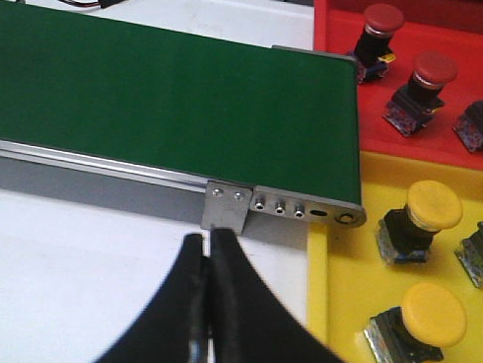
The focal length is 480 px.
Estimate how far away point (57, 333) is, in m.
0.338
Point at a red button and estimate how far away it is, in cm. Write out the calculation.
Position in the image: (383, 17)
Endpoints: (365, 17), (403, 17)
Size in pixels = 403 − 365 = 38 px
Real size ≈ 3.5 cm
Distance = focal length × real size ÷ size in pixels = 480 × 3.5 ÷ 38 = 44.2 cm
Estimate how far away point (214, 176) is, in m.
0.345
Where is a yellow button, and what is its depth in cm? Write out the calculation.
Position in the image: (435, 316)
Endpoints: (423, 341), (444, 288)
Size in pixels = √((444 − 423)² + (341 − 288)²) = 57 px
Real size ≈ 3.5 cm
Distance = focal length × real size ÷ size in pixels = 480 × 3.5 ÷ 57 = 29.5 cm
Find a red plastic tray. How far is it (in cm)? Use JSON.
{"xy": [478, 34], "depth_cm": 58.1}
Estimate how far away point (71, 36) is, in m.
0.421
